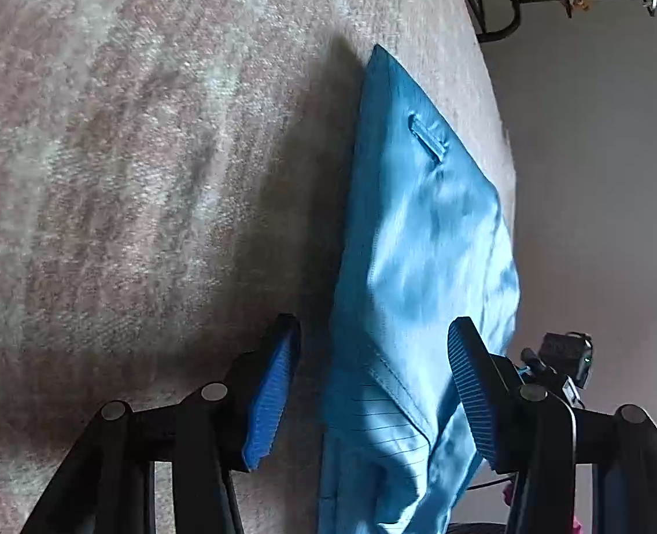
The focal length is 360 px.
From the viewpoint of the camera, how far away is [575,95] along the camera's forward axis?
1071 mm

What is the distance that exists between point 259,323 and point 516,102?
5.082 feet

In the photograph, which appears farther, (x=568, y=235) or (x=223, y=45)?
(x=568, y=235)

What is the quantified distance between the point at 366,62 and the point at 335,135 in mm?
53

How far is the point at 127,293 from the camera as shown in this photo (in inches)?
3.04

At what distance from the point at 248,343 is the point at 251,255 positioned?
0.091 ft

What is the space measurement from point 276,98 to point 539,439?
0.399ft

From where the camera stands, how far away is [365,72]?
15.4 cm

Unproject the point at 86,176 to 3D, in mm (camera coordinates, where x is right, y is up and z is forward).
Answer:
(-57, 19, 66)

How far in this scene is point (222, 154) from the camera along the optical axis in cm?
9.6

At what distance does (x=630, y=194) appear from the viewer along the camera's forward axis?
954 millimetres

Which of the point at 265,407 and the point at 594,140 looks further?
the point at 594,140

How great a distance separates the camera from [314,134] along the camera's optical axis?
127 mm

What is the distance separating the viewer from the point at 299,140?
121 millimetres

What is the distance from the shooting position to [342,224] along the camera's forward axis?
14.7 cm

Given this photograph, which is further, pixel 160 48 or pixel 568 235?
pixel 568 235

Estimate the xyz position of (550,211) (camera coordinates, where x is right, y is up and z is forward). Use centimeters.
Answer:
(84.5, 20.1, 115.1)

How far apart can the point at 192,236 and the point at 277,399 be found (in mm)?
50

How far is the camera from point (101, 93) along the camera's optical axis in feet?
0.21

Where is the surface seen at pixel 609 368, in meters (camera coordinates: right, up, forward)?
(1.013, -0.409, 0.969)

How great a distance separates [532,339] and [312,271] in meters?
1.32
